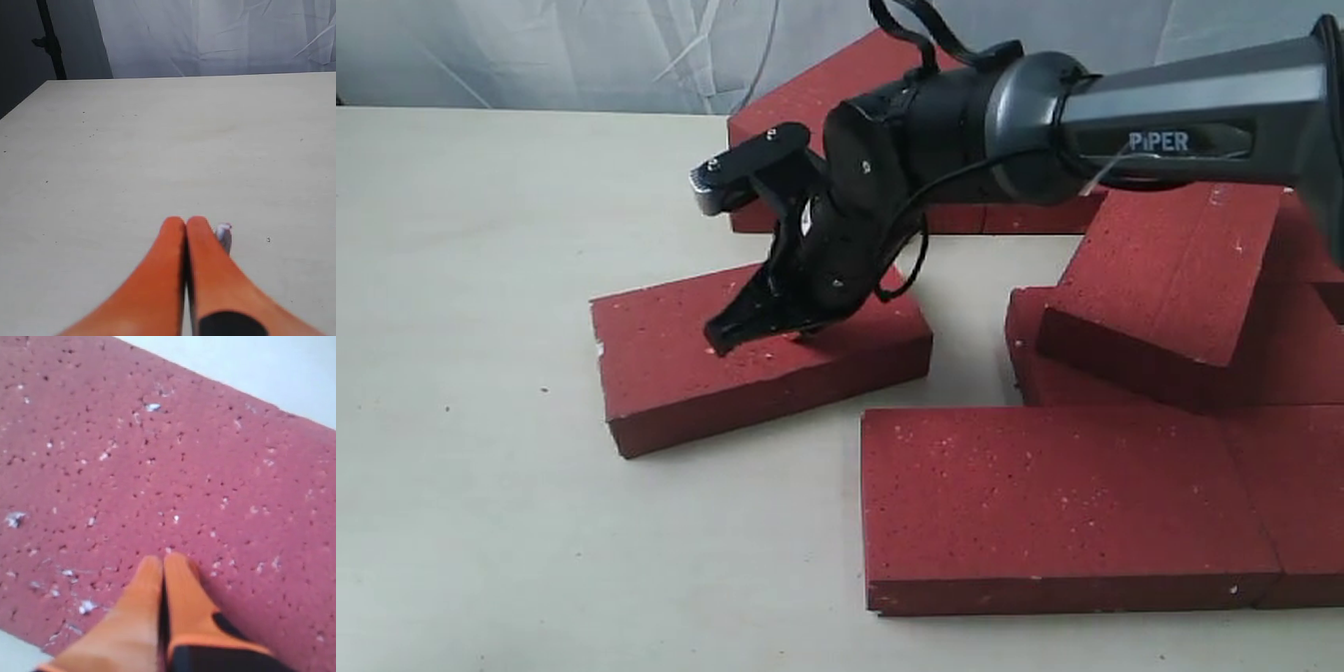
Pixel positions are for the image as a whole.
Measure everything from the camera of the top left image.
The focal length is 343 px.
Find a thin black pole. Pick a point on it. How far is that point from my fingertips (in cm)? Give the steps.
Where the fingertips would meet: pixel (185, 243), depth ~ 12.0 cm
Thin black pole: pixel (50, 38), depth ~ 71.3 cm
Ahead = object depth - fingertip depth = 71.3 - 12.0 = 59.3 cm
Right of the fingertips ~ -26.9 cm
Down from the fingertips ~ -26.4 cm
Total distance = sqrt(ahead**2 + right**2 + down**2) = sqrt(59.3**2 + (-26.9)**2 + (-26.4)**2) = 70.3 cm
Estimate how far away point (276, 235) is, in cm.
32.9
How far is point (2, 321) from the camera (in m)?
0.28
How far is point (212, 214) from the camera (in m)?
0.36
